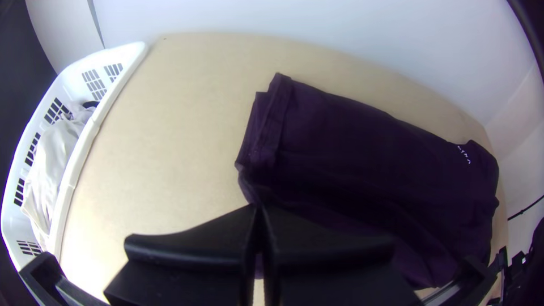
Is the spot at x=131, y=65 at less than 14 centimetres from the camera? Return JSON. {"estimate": false}
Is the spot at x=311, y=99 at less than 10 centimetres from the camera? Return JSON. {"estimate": false}
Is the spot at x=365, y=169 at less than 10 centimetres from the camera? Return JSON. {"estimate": false}
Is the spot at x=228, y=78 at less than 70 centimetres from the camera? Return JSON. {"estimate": true}
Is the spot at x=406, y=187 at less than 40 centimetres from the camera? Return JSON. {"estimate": true}
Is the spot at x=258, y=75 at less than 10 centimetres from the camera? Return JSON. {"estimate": false}
